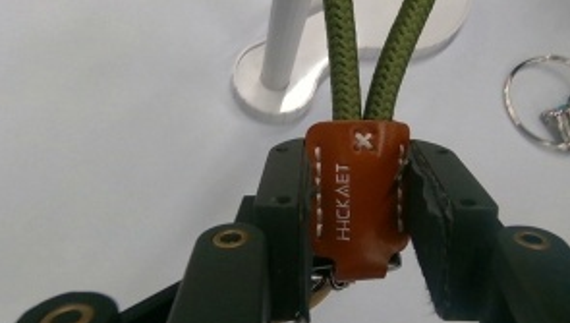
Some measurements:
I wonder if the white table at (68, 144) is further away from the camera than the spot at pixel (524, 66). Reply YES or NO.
NO.
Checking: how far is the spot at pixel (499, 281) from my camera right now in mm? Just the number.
67
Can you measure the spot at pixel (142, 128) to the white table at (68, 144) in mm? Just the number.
43
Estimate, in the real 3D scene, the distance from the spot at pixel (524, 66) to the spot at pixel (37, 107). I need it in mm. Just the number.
370
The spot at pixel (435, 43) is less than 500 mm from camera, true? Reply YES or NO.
YES.
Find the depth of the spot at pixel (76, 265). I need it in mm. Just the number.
252
